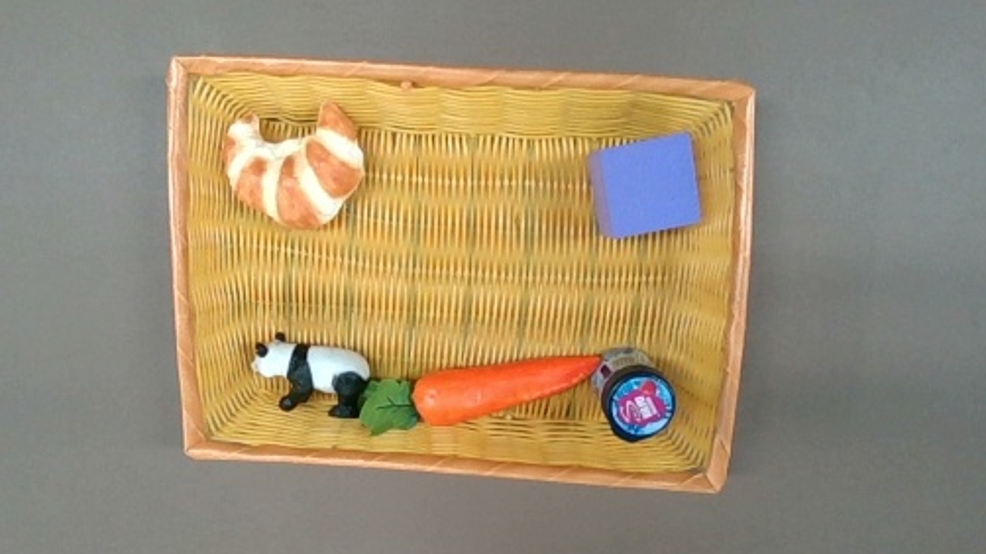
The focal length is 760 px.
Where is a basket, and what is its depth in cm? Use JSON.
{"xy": [468, 256], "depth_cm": 58.1}
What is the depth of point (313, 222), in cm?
55.1
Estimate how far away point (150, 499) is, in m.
0.630
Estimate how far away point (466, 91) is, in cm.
51.5
